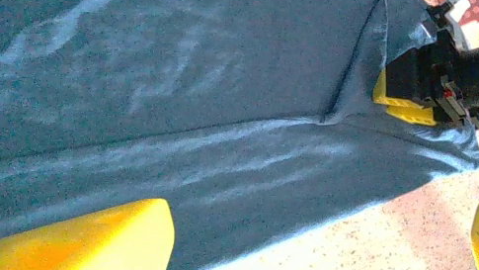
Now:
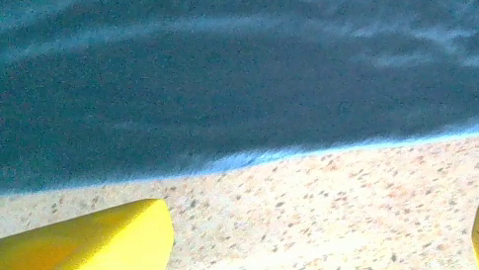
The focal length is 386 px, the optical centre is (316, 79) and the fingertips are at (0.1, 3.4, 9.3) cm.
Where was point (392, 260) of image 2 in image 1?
out of view
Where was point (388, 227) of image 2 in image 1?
out of view
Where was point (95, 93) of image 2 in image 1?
out of view
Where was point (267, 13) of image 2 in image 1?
[102, 188]
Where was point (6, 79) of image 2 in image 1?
out of view
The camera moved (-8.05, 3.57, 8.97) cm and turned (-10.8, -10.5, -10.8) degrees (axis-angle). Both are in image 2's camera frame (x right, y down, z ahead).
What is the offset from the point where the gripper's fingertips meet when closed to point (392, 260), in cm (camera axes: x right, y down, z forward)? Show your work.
Match in image 1: out of view, so can't triangulate
Depth by eye ≈ 24.6 cm
Right of the camera = (x - centre x) × depth / focal length = (392 - 316) × 24.6 / 386 = 4.8 cm
Down from the camera = (y - centre y) × depth / focal length = (260 - 79) × 24.6 / 386 = 11.5 cm
Offset = (right, down, depth) - fingertips = (4.8, 11.5, 24.6) - (0.1, 3.4, 9.3) = (4.7, 8.1, 15.3) cm
Between the fingers? no
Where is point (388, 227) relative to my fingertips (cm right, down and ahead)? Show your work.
Match in image 1: out of view, so can't triangulate
Depth by eye ≈ 24.6 cm
Right of the camera = (x - centre x) × depth / focal length = (388 - 316) × 24.6 / 386 = 4.6 cm
Down from the camera = (y - centre y) × depth / focal length = (227 - 79) × 24.6 / 386 = 9.4 cm
Offset = (right, down, depth) - fingertips = (4.6, 9.4, 24.6) - (0.1, 3.4, 9.3) = (4.5, 6.0, 15.3) cm
Between the fingers? no
